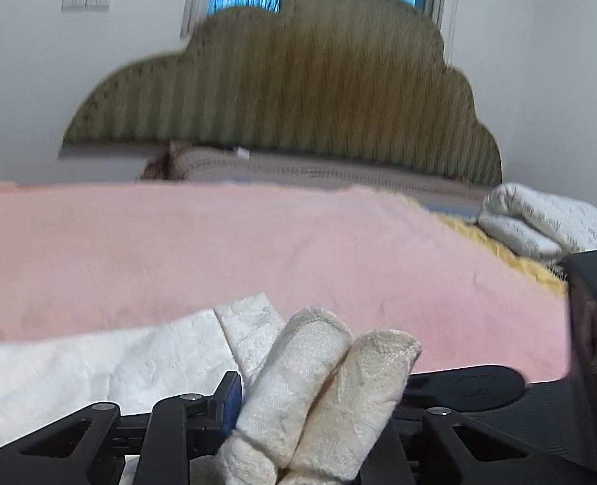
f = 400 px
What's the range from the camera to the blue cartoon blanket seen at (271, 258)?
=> I can't tell, because I don't see any blue cartoon blanket.
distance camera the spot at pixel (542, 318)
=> 18.6 inches
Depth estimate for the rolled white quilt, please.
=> 34.1 inches
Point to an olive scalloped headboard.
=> (282, 88)
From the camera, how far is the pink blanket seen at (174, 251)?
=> 17.4 inches
